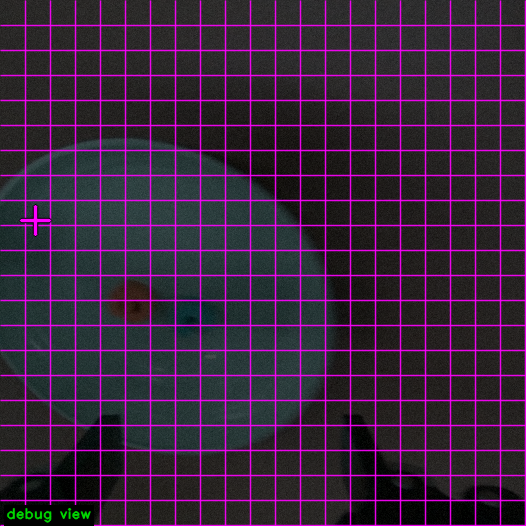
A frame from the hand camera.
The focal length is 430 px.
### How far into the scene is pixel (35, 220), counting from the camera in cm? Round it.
23 centimetres

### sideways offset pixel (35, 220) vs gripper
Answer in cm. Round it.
left: 11 centimetres

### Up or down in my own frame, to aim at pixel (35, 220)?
up

